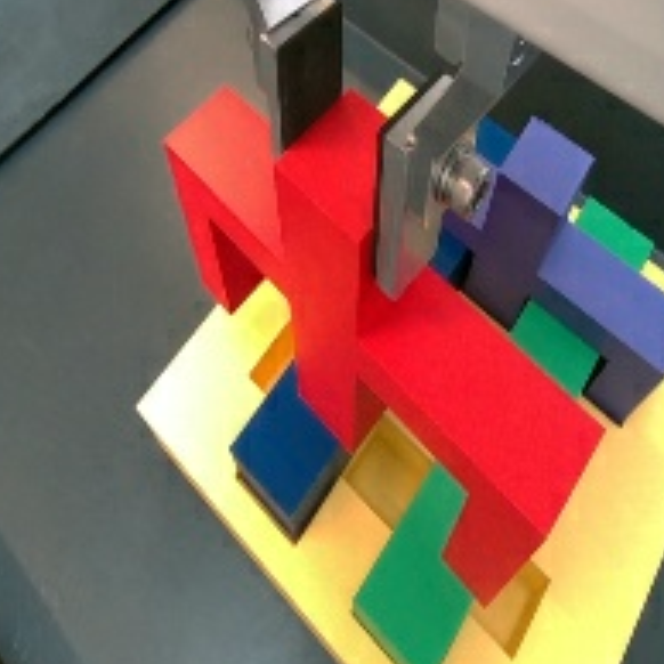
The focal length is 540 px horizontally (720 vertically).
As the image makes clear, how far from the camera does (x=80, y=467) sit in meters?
0.317

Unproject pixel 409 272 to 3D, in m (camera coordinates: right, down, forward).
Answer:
(0.019, -0.011, 0.136)

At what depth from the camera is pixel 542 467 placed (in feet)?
0.461

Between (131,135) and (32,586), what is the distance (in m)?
0.251

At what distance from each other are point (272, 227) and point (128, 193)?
0.256 metres

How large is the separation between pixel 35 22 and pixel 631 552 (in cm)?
47.5

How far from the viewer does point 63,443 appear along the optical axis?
1.059ft

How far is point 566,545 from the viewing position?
24.6 centimetres

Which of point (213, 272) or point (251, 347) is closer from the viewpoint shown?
point (213, 272)

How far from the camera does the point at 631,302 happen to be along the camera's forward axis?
243 mm

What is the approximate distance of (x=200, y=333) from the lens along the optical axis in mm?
287

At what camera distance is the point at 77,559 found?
0.979ft

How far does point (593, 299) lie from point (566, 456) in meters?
0.123

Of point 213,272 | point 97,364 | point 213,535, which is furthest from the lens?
point 97,364

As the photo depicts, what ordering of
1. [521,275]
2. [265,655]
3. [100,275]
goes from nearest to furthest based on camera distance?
[521,275]
[265,655]
[100,275]

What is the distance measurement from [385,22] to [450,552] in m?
0.335

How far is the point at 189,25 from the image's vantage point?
452 millimetres

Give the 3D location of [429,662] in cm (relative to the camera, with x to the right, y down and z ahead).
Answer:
(3.7, 9.5, 20.5)

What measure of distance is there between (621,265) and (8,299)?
1.224ft

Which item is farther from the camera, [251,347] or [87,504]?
[87,504]

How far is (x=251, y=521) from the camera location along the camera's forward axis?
0.251 m

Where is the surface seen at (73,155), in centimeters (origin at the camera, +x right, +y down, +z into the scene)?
(-19.9, -10.2, 40.4)

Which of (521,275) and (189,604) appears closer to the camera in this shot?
(521,275)
